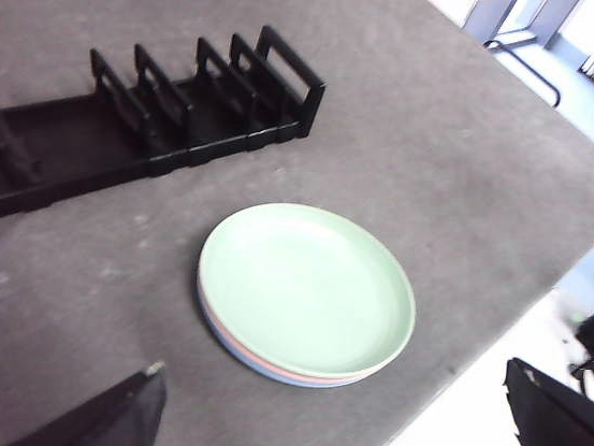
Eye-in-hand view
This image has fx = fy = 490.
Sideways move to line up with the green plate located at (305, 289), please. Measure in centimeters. Left: 3.2 centimeters.
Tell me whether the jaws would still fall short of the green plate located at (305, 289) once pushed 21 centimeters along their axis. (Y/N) Y.
